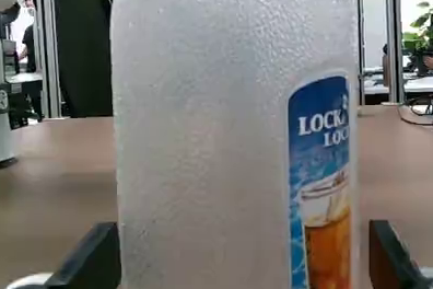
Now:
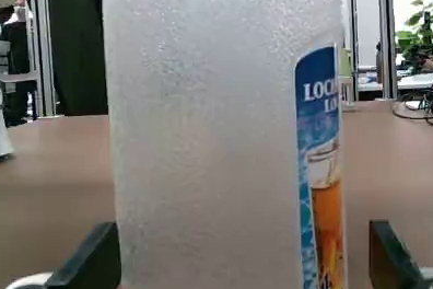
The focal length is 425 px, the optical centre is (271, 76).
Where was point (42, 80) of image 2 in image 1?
[47, 81]
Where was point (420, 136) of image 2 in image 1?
[427, 142]
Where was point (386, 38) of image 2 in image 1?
[393, 43]
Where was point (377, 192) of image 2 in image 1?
[387, 202]
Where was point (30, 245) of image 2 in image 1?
[34, 256]
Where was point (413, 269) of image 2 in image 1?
on the gripper
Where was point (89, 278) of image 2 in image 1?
on the gripper
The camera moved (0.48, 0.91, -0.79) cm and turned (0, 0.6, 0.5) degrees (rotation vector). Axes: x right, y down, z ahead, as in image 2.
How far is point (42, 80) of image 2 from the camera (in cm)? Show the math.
Same point in image 1: (47, 81)
Lens distortion: small
Without the rotation = (47, 81) rotated by (0, -0.6, -0.5) degrees = (41, 83)
Shift in y = 83 − 80 = 3 px, too small to triangulate
Depth ≈ 136.2 cm
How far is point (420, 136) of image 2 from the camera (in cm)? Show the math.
Same point in image 1: (427, 142)
Lens distortion: small
Without the rotation = (427, 142) rotated by (0, -0.6, -0.5) degrees = (423, 140)
Shift in y = 140 − 136 = 4 px, too small to triangulate
Depth ≈ 84.2 cm
